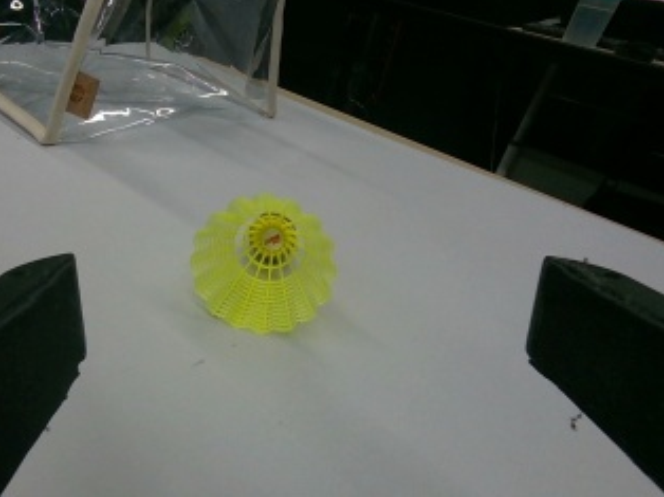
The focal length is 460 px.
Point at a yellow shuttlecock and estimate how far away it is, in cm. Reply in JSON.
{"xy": [261, 256], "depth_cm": 24.2}
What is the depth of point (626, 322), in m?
0.070
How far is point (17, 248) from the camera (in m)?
0.237
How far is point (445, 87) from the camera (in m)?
1.785
